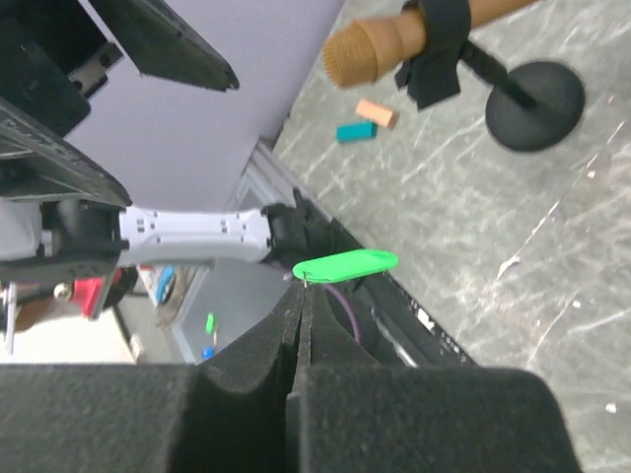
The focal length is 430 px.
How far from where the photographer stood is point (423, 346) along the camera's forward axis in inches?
23.02

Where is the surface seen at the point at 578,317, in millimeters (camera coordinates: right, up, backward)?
(285, -88, -456)

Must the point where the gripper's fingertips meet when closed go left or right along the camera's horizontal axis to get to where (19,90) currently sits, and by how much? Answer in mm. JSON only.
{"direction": "left", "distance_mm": 126}

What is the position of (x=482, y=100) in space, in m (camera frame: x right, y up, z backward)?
(0.221, 0.180, -0.558)

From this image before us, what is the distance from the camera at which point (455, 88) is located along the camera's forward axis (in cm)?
38.2

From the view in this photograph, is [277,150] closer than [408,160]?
No

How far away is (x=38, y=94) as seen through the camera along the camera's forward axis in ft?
0.633

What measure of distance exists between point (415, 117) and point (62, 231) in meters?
0.483

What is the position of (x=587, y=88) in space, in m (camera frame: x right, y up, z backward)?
(0.305, 0.166, -0.470)

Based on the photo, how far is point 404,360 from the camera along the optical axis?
602mm

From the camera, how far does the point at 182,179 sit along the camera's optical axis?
2.809 feet

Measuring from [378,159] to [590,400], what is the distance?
1.377 ft

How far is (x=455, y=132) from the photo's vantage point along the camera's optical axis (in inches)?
22.90

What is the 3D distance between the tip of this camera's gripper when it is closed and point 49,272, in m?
0.404

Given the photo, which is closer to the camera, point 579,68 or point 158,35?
point 158,35

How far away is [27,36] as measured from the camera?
183 millimetres

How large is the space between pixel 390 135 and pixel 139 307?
2837mm

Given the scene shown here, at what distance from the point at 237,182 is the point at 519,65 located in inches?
23.71

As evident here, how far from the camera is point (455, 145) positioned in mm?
580

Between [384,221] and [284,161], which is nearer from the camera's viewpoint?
[384,221]

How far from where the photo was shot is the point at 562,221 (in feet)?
1.563

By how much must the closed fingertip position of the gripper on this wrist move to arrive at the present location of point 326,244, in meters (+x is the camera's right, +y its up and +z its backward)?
(0.022, 0.005, -0.537)

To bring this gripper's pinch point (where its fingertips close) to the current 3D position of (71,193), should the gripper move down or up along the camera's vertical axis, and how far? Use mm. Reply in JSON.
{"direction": "up", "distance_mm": 36}

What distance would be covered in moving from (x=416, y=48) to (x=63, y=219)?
395 millimetres

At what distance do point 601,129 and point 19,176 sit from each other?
1.724 ft

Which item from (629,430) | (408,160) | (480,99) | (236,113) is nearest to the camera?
(629,430)

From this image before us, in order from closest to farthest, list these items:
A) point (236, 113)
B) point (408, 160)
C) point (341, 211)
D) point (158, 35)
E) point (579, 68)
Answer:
1. point (158, 35)
2. point (579, 68)
3. point (408, 160)
4. point (341, 211)
5. point (236, 113)
